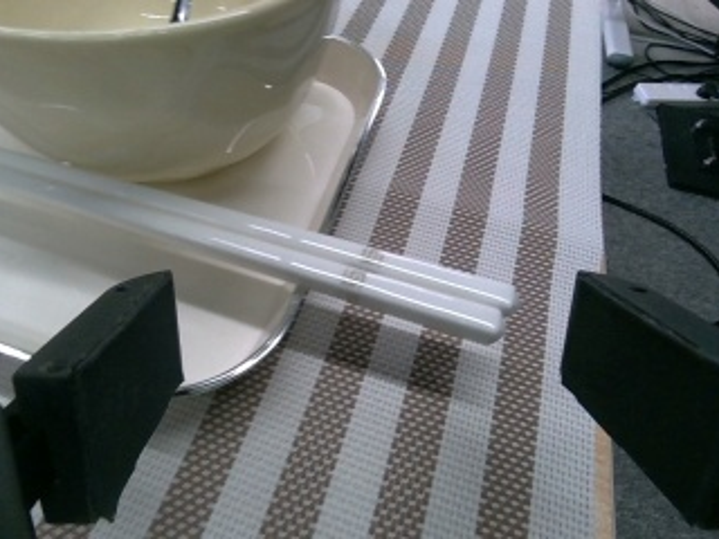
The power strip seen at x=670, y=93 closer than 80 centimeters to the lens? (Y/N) N
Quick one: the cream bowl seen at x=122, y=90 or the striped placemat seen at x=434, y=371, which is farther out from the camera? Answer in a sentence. From the camera's viewpoint, the farther of the striped placemat seen at x=434, y=371 and the cream bowl seen at x=122, y=90 is the striped placemat.
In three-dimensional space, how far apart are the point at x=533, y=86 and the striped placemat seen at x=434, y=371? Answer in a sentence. The striped placemat seen at x=434, y=371 lies at a distance from the point at x=533, y=86 of about 14.3 centimeters.
